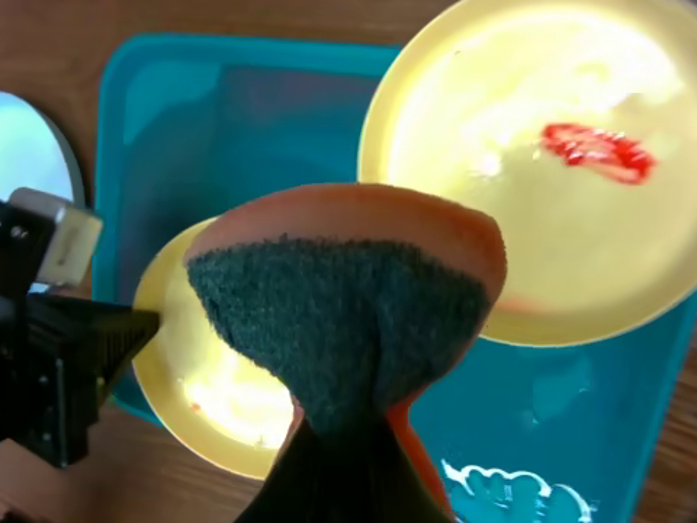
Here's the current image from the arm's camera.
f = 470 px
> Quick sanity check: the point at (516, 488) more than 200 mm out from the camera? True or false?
true
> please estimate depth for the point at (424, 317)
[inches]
~2.9 in
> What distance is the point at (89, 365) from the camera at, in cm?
~23.5 cm
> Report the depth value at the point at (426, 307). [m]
~0.073 m
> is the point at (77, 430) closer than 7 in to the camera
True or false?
false
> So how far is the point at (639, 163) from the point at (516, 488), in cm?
~20.2 cm
